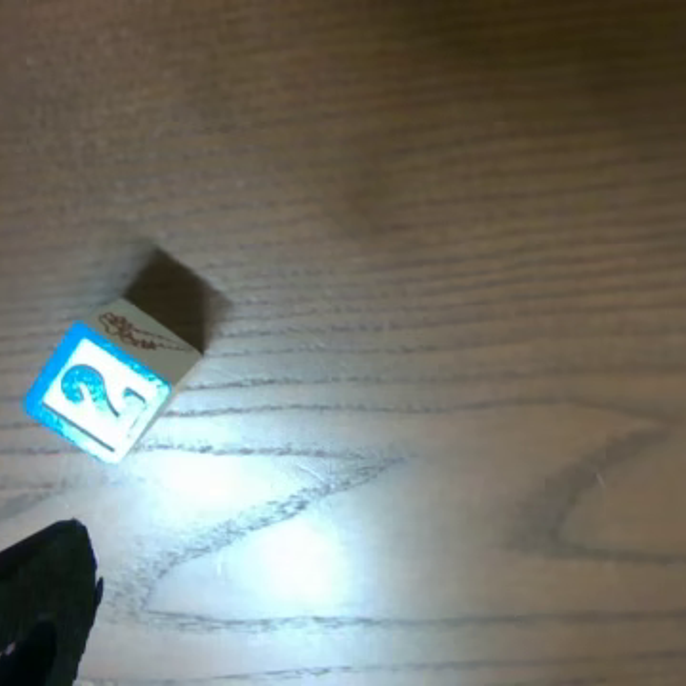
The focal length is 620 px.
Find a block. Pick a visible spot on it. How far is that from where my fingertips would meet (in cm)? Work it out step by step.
Where the fingertips would meet: pixel (385, 567), depth ~ 9.5 cm
Block: pixel (111, 380), depth ~ 15.5 cm
Forward = object depth - fingertip depth = 15.5 - 9.5 = 6.0 cm
Right of the fingertips ~ -6.9 cm
Down from the fingertips ~ -2.5 cm
Straight-line distance = sqrt(forward**2 + right**2 + down**2) = sqrt(6.0**2 + (-6.9)**2 + (-2.5)**2) = 9.5 cm
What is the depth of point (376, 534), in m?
0.202
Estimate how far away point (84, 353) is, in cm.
15.4
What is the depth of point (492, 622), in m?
0.212
